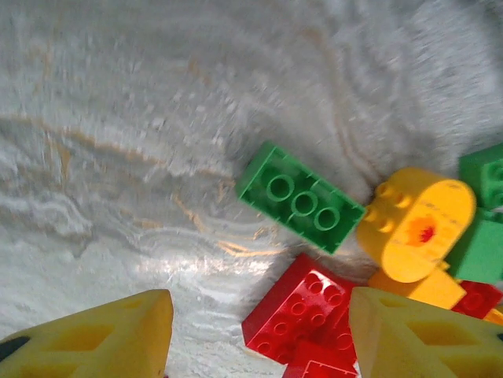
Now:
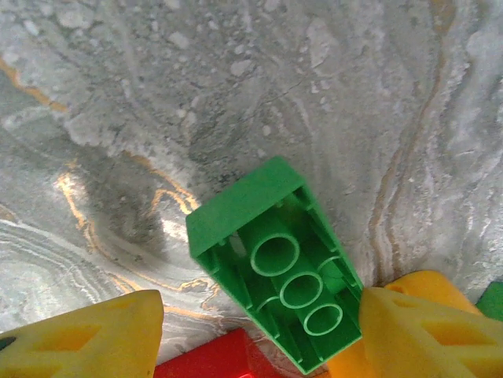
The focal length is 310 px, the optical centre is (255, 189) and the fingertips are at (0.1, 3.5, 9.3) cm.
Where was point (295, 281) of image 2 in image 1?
[299, 199]
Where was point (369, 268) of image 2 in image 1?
[361, 181]
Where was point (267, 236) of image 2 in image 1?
[271, 180]
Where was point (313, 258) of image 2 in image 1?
[305, 185]
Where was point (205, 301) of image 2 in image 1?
[272, 240]
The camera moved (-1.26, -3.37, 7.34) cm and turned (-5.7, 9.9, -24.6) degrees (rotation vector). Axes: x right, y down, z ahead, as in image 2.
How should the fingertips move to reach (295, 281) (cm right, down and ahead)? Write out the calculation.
Match in image 1: (299, 199)
Lens distortion: small
Corrected for the turn = (299, 199) rotated by (5.7, -9.9, 24.6) degrees = (245, 175)
Disparity in y = 175 − 281 = -106 px
Pixels from centre = 175 − 189 = -14 px
Depth = (focal length × move down − pixels from centre × move ahead) ÷ disparity = (310 × (-3.37) − (-14) × 7.34) ÷ (-106) = (-1044.7 − (-102.76)) ÷ (-106) = -941.94 ÷ (-106) = 8.9 cm
Right of the camera = (x − centre x) × depth ÷ focal length = (295 − 255) × 8.9 ÷ 310 = 1.1 cm
Down from the camera = (y − centre y) × depth ÷ focal length = (281 − 189) × 8.9 ÷ 310 = 2.6 cm
Offset = (right, down, depth) − fingertips = (1.1, 2.6, 8.9) − (0.1, 3.5, 9.3) = (1.0, -0.9, -0.4) cm
Is that point where the fingertips would close? yes
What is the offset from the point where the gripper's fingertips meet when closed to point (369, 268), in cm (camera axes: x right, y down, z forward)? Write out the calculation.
Match in image 1: (361, 181)
Lens distortion: small
Corrected for the turn = (361, 181) rotated by (5.7, -9.9, 24.6) degrees = (306, 184)
Disparity in y = 184 − 268 = -84 px
Pixels from centre = 184 − 189 = -5 px
Depth = (focal length × move down − pixels from centre × move ahead) ÷ disparity = (310 × (-3.37) − (-5) × 7.34) ÷ (-84) = (-1044.7 − (-36.7)) ÷ (-84) = -1008 ÷ (-84) = 12.0 cm
Right of the camera = (x − centre x) × depth ÷ focal length = (369 − 255) × 12.0 ÷ 310 = 4.4 cm
Down from the camera = (y − centre y) × depth ÷ focal length = (268 − 189) × 12.0 ÷ 310 = 3.1 cm
Offset = (right, down, depth) − fingertips = (4.4, 3.1, 12.0) − (0.1, 3.5, 9.3) = (4.3, -0.4, 2.7) cm
Is that point where the fingertips would close? no
